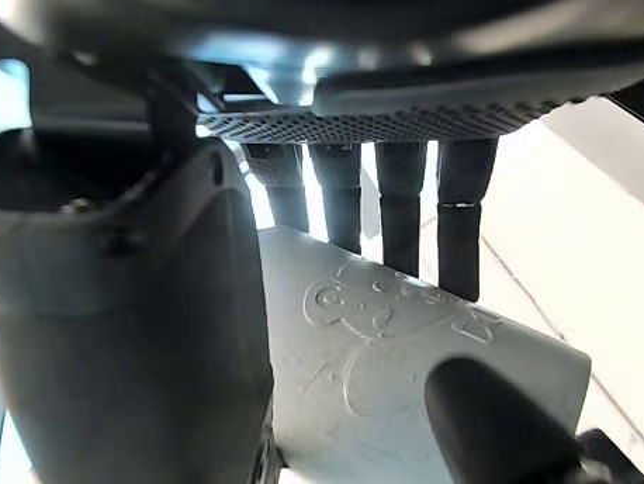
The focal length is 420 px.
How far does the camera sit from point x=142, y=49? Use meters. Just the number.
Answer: 0.049
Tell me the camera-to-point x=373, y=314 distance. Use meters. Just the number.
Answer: 0.106
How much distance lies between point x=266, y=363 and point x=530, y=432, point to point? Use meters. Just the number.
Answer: 0.045
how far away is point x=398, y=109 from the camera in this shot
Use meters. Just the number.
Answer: 0.063
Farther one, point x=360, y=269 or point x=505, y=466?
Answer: point x=360, y=269
